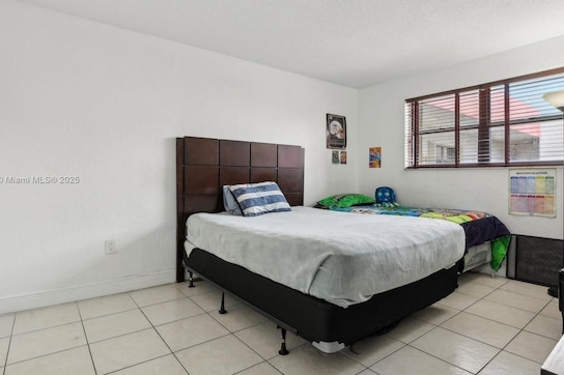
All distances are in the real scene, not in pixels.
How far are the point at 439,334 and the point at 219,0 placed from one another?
9.41ft

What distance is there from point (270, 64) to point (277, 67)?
5.4 inches

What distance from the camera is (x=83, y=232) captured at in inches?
109

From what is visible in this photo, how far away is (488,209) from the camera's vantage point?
3.58 metres

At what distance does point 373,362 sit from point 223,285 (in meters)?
1.18

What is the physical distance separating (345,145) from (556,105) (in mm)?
2471

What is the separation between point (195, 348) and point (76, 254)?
148 cm

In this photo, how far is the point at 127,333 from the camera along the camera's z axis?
2.19m

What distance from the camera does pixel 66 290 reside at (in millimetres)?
2690

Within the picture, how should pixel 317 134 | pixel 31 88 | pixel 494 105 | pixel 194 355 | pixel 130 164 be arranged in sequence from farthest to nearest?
1. pixel 317 134
2. pixel 494 105
3. pixel 130 164
4. pixel 31 88
5. pixel 194 355

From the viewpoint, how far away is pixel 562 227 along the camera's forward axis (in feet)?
10.2

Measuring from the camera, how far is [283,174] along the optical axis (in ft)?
13.1

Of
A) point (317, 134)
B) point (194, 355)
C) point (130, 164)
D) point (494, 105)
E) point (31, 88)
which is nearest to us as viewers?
point (194, 355)

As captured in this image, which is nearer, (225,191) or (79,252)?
(79,252)

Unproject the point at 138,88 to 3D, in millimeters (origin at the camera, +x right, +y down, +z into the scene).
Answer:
(-1342, -926, 2989)

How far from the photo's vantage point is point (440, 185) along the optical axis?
3993mm

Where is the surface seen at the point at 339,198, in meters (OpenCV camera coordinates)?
(0.74, 0.14, 4.23)

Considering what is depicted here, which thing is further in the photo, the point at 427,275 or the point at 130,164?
the point at 130,164

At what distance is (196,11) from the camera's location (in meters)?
2.61

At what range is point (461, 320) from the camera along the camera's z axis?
95.4 inches

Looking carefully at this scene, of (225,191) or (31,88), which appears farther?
(225,191)

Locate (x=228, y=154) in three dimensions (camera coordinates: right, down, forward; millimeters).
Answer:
(-583, -358, 3513)

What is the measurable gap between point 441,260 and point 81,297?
2.88 metres
